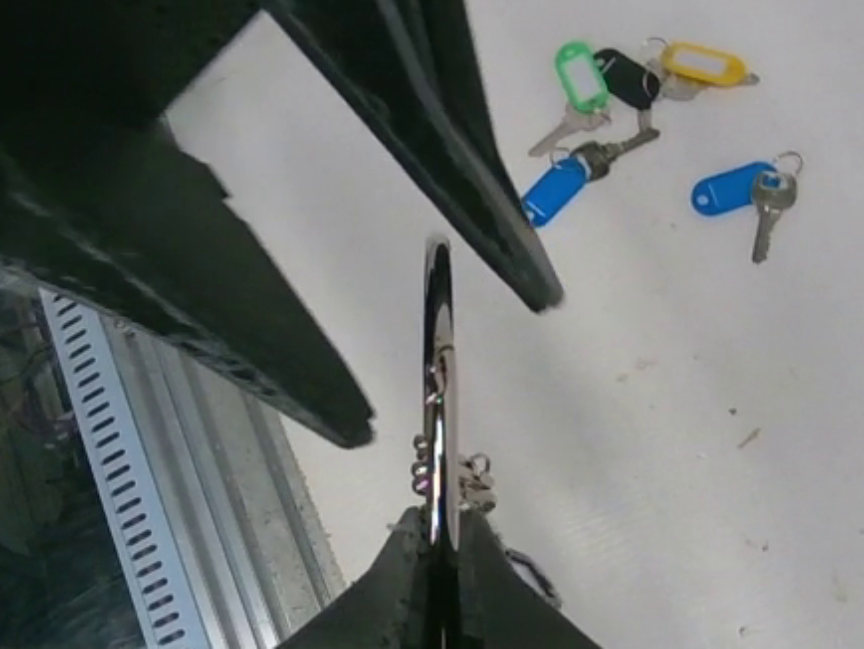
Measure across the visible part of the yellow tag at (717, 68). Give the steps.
Actual size ≈ 4.9 cm
Endpoints: (664, 54), (747, 76)
Size in the image = √((747 - 664)² + (76 - 54)²) = 86 px
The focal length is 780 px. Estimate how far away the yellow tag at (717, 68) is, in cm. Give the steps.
Distance from the camera = focal length × actual size / size in the image = 780 × 4.9 / 86 = 44.4 cm
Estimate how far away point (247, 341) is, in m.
0.122
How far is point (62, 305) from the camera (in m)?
0.514
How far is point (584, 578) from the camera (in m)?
0.411
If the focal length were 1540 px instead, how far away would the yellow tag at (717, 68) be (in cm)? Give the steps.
Distance from the camera = focal length × actual size / size in the image = 1540 × 4.9 / 86 = 87.7 cm
